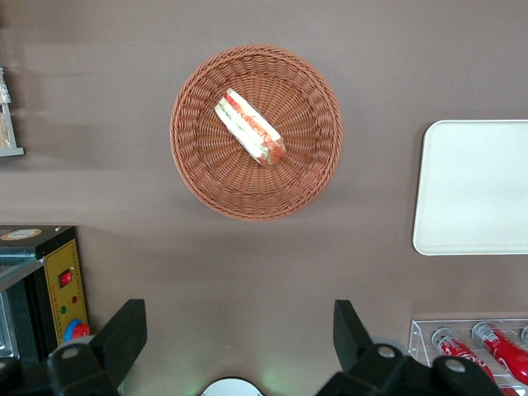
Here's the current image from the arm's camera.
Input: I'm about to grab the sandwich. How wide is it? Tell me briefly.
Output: roughly 5.1 centimeters
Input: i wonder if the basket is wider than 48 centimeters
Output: no
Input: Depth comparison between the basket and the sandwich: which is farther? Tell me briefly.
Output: The basket, by depth.
